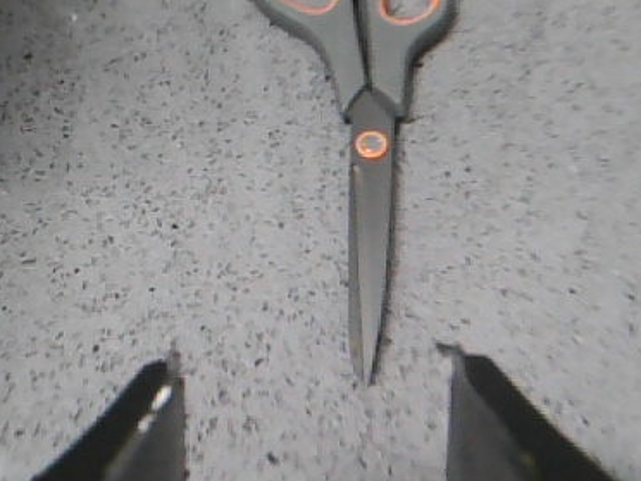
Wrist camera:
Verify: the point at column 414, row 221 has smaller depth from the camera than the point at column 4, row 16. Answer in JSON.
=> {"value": true}
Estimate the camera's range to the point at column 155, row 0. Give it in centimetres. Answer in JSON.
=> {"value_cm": 33.7}
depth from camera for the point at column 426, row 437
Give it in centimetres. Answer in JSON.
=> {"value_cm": 24.7}
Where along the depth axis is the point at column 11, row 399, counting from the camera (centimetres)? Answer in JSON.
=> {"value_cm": 25.5}
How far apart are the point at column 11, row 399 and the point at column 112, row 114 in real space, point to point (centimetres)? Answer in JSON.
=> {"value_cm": 10.8}
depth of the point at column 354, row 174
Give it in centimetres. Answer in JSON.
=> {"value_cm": 28.4}
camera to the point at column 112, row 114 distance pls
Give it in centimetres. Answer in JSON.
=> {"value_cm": 30.8}
